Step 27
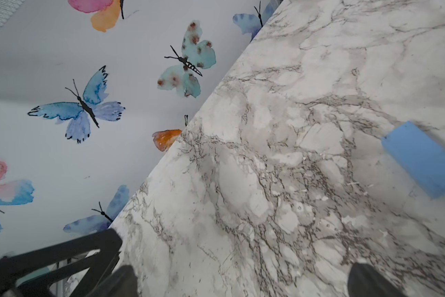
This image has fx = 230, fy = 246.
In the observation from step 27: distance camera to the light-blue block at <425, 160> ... 0.188 m.
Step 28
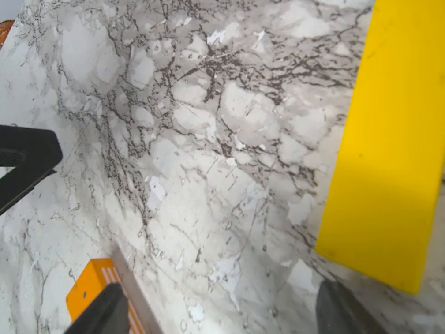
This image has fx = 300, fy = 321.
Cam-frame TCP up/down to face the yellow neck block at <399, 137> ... Up.
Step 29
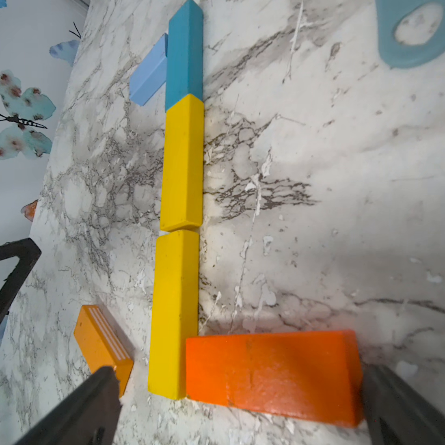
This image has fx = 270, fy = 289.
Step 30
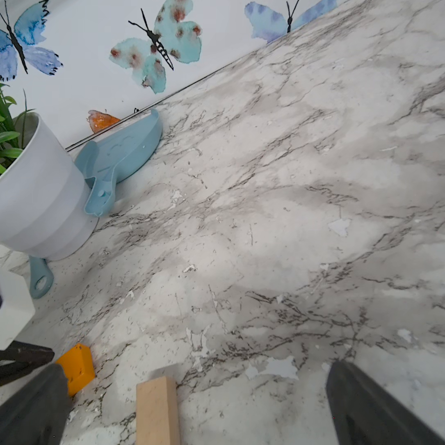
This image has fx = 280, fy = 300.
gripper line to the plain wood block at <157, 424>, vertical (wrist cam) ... Down by 0.097 m.
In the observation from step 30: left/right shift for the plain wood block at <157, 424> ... Left by 0.022 m.
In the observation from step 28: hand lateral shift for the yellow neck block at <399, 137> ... Right by 0.057 m.
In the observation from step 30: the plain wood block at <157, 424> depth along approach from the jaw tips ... 0.042 m.
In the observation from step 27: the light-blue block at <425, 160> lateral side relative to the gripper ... Right.
